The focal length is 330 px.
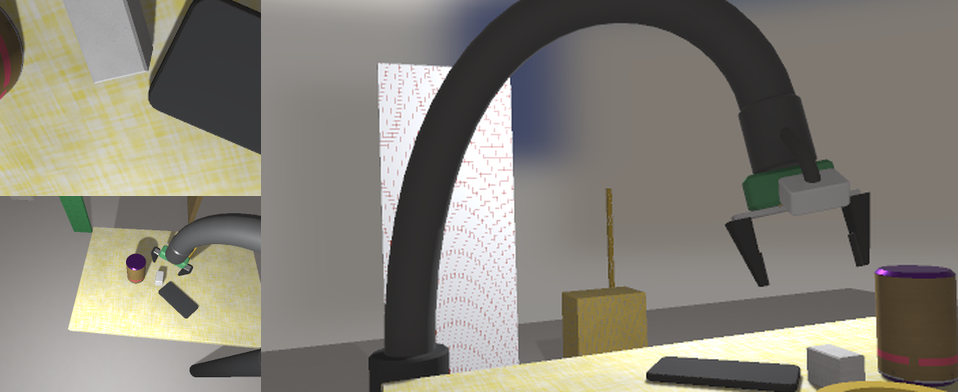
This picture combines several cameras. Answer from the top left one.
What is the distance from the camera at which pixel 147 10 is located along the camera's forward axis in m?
0.18

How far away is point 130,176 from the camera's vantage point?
9.23 inches

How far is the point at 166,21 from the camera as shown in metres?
0.18

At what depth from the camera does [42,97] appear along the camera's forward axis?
0.699 ft
